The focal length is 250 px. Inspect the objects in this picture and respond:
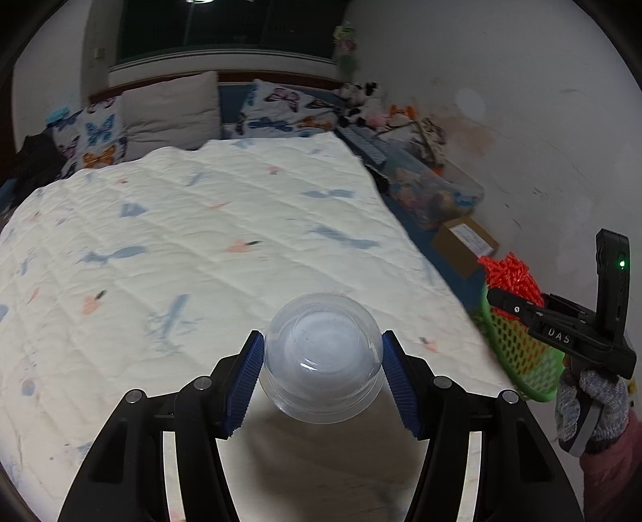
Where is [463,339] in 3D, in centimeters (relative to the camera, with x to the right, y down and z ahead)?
(15.8, 7.3, 23.4)

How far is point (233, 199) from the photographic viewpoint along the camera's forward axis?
1.040 feet

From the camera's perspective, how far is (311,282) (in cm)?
24.7

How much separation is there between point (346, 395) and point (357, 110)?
5.385 feet

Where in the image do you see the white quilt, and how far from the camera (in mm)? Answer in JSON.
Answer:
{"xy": [200, 224], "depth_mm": 272}

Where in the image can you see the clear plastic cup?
(321, 357)

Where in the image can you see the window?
(225, 29)

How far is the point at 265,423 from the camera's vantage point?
14.9 cm

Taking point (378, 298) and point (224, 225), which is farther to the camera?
point (224, 225)

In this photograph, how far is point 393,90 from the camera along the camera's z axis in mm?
1212

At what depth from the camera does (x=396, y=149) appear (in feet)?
3.15

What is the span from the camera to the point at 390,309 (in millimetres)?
244

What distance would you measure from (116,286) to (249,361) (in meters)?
0.20

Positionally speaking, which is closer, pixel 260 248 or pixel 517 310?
pixel 517 310

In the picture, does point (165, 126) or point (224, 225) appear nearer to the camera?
point (224, 225)

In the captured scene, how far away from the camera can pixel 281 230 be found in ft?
0.96

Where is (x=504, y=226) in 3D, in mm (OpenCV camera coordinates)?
(778, -197, 815)

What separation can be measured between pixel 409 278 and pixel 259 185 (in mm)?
254

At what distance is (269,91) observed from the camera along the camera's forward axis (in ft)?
3.73

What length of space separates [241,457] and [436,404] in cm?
13.9
